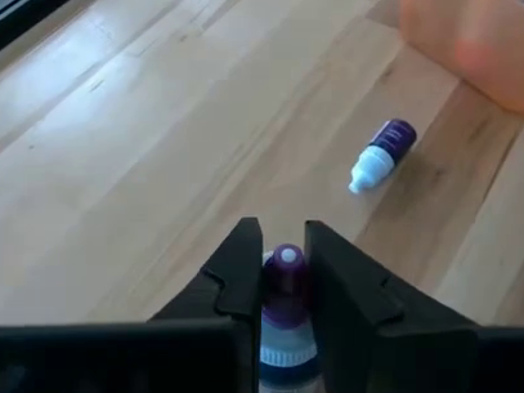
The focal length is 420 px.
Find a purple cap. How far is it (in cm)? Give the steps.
Location: (283, 268)
Edges: (285, 245), (285, 327)
Apparent span = 327 - 245 = 82 px
Actual span: about 1.9 cm
Depth = focal length * actual span / apparent span = 420 * 1.9 / 82 = 9.7 cm
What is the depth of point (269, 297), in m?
0.094
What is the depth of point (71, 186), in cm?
25.5
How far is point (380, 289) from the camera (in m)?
0.070
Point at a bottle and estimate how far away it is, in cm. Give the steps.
Location: (389, 146)
Edges: (353, 191), (408, 122)
Apparent span = sqrt((408 - 353)^2 + (191 - 122)^2) = 88 px
Actual span: about 5.0 cm
Depth = focal length * actual span / apparent span = 420 * 5.0 / 88 = 23.9 cm
